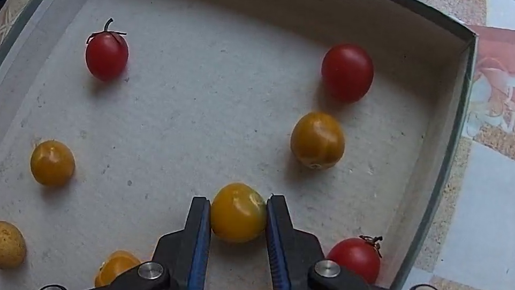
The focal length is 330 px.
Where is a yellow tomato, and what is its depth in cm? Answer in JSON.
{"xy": [238, 212], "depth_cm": 11.5}
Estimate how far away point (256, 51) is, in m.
0.151
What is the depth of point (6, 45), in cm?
14.5
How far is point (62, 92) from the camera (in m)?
0.164
